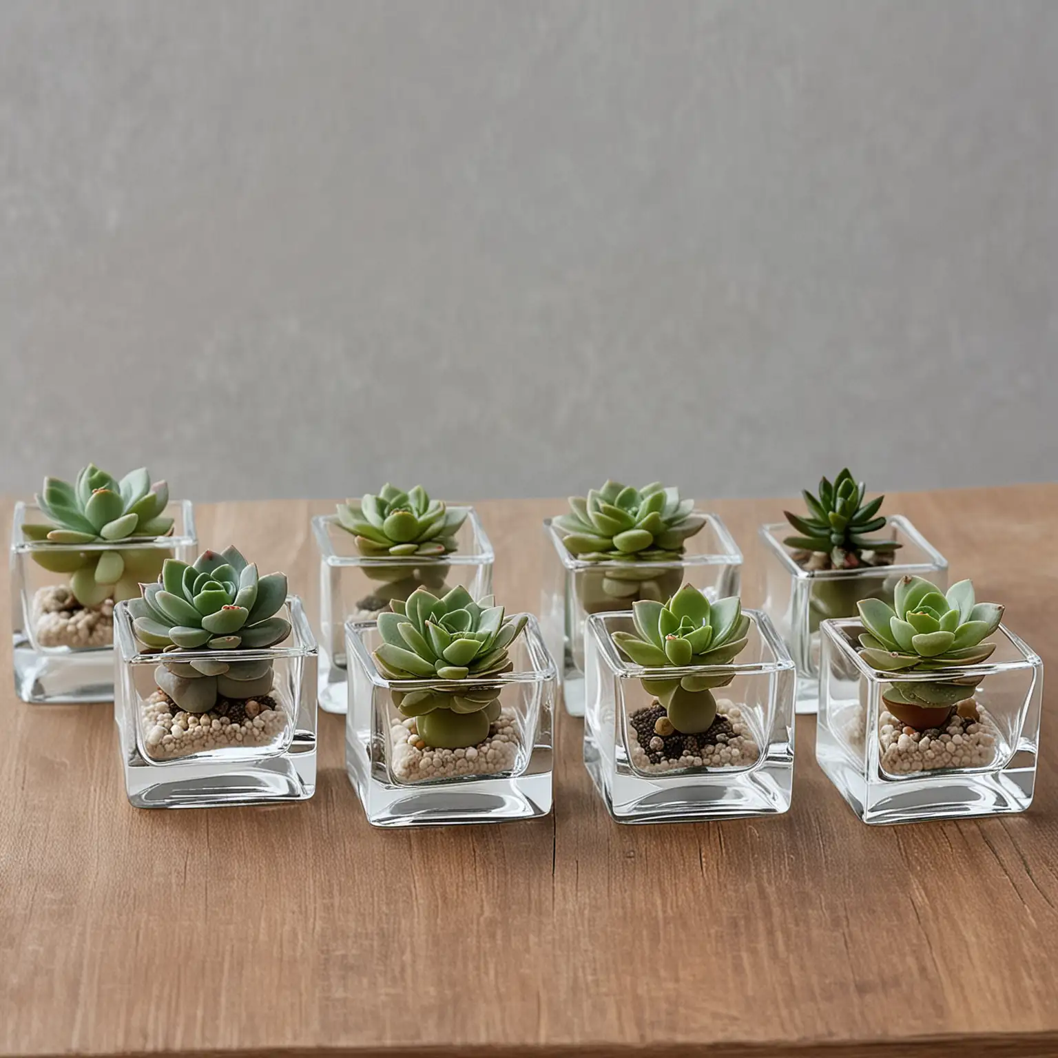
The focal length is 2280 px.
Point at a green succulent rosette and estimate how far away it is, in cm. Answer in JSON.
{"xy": [213, 627], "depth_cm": 89.4}
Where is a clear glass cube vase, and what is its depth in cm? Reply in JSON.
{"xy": [937, 738], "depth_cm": 89.8}
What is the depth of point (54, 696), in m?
1.013
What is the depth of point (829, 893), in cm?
86.2
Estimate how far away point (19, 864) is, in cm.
87.8
